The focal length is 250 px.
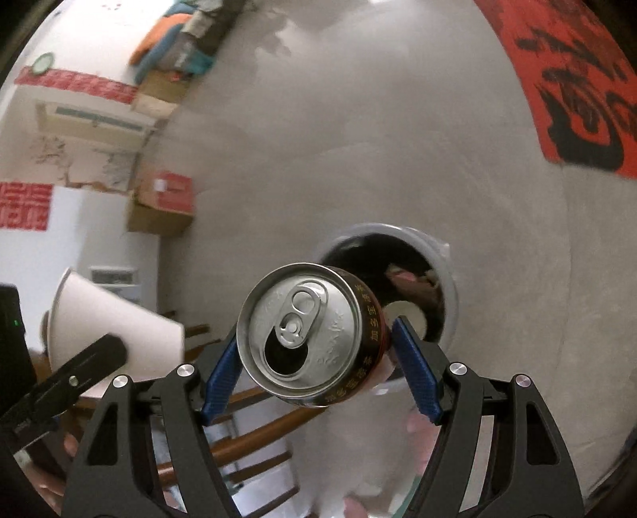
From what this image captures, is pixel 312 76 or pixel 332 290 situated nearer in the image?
pixel 332 290

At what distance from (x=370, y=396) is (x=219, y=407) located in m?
0.61

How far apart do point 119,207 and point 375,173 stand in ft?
4.69

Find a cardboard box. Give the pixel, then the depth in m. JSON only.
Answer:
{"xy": [163, 207], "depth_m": 1.032}

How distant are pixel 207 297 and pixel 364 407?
0.82 meters

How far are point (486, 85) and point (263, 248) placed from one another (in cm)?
88.6

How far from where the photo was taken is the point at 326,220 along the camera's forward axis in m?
0.70

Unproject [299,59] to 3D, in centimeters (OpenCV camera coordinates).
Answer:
(-10.2, -92.2, 85.0)

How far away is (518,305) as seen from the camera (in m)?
0.39

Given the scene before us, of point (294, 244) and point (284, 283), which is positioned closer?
point (284, 283)

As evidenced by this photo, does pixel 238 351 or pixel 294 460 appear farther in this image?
pixel 294 460

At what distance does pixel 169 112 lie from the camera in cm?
187.4

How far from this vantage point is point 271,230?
0.82 metres

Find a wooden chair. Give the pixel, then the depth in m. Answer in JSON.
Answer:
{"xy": [258, 434], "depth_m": 0.466}

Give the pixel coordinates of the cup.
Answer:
(115,322)

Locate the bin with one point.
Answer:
(378, 229)

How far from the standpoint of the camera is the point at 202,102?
1.40 m

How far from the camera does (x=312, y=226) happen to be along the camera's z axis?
28.49 inches

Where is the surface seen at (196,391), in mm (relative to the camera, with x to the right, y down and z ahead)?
(-42, 44, 64)

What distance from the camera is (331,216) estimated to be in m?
0.69

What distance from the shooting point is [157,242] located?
1.31 metres

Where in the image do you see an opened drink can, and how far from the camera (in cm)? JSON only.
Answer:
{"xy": [306, 334], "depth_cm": 8.4}
